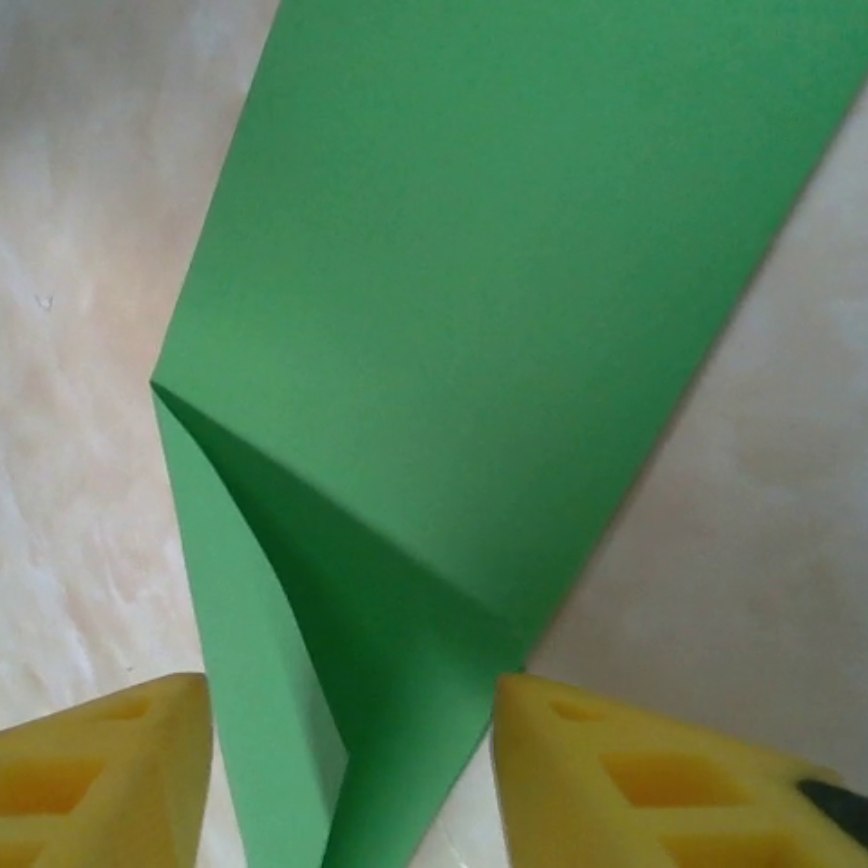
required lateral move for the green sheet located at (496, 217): Right.
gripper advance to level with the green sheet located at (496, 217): 5 cm.
